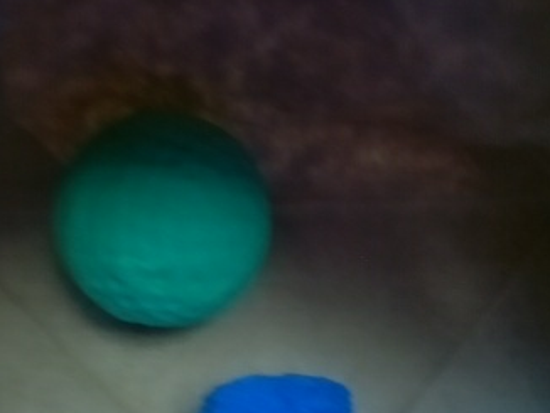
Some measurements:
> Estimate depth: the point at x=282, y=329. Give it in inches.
4.5 inches
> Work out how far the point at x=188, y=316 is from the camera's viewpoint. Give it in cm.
9.5 centimetres
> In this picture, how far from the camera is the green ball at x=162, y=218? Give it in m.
0.091 metres
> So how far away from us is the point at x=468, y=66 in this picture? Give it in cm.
10.5 centimetres
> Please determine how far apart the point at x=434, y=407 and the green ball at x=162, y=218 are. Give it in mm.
65 millimetres
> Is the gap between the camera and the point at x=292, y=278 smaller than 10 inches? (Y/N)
Y
